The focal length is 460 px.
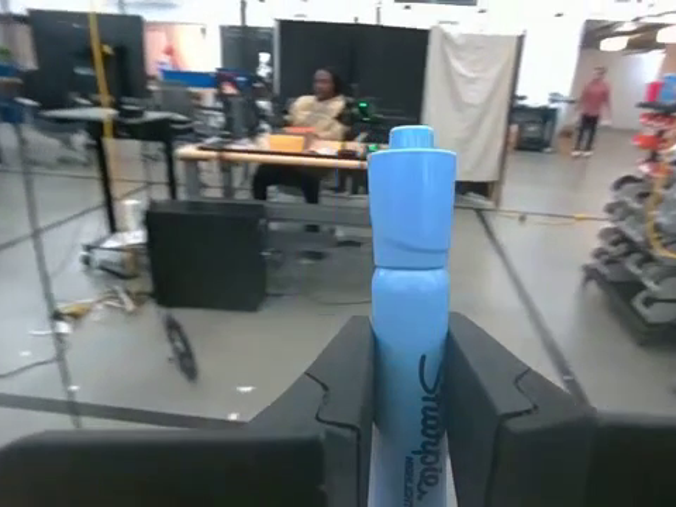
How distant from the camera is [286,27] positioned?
416.7 cm

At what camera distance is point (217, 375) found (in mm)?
2043

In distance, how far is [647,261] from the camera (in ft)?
8.074

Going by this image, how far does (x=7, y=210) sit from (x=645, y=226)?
191.09 inches

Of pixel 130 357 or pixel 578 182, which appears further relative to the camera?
pixel 578 182

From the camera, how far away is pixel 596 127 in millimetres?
5080

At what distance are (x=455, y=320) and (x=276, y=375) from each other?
6.723 feet

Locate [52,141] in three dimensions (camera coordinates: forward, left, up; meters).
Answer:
(5.229, 3.198, 1.258)

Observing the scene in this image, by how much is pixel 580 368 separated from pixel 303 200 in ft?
6.098

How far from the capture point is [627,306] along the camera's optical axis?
2.527m

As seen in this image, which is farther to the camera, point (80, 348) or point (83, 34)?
point (83, 34)

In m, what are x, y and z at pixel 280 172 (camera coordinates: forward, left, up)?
(2.885, 0.354, 0.507)

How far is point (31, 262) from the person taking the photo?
3095 millimetres

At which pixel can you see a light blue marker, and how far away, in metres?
(411, 268), 0.091 metres

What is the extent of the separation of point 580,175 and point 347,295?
3912mm

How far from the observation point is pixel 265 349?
2.238m

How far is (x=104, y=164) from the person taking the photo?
9.827 ft

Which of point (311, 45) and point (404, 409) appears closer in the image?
point (404, 409)
